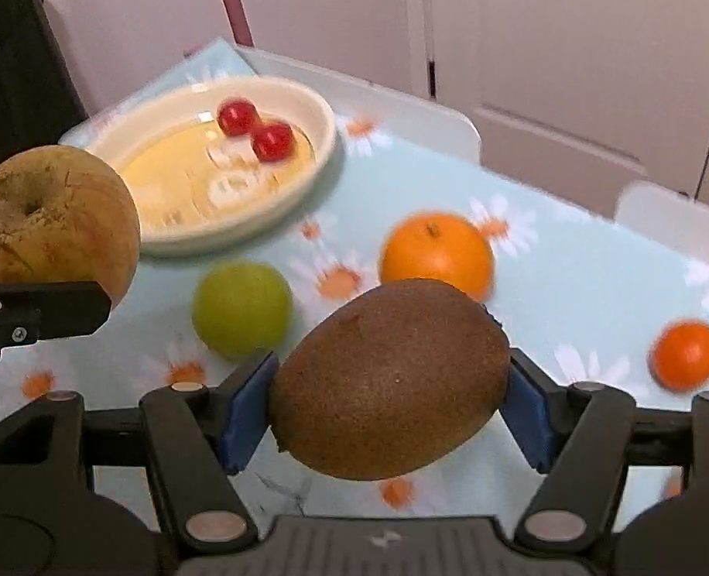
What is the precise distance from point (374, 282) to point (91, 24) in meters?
0.773

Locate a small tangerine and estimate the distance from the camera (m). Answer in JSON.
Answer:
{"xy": [687, 354], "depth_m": 0.244}

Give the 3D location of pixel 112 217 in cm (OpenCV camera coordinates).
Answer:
(-8.2, -2.2, 18.4)

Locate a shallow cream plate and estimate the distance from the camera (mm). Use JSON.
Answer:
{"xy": [325, 132], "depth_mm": 396}

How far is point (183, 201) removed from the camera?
0.402 m

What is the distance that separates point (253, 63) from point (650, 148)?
1046 mm

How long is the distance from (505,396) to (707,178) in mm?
1279

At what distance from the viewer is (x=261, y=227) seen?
1.207ft

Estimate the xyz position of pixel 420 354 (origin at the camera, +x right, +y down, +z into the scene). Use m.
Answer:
(0.014, 0.014, 0.122)

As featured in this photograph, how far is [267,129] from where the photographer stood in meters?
0.410

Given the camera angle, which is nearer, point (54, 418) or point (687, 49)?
point (54, 418)

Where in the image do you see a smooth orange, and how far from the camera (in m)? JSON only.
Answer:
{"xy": [438, 250], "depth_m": 0.285}

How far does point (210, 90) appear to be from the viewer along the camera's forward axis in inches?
18.47

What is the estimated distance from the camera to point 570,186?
1426mm

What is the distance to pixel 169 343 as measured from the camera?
32.3 cm

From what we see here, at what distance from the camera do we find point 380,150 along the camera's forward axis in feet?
1.387

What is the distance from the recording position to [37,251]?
16.5 centimetres

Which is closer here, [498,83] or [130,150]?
[130,150]

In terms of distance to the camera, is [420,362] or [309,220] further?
[309,220]

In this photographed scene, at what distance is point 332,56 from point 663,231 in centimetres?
111.6

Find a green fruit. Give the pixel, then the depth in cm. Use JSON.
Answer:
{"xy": [243, 306], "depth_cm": 27.7}
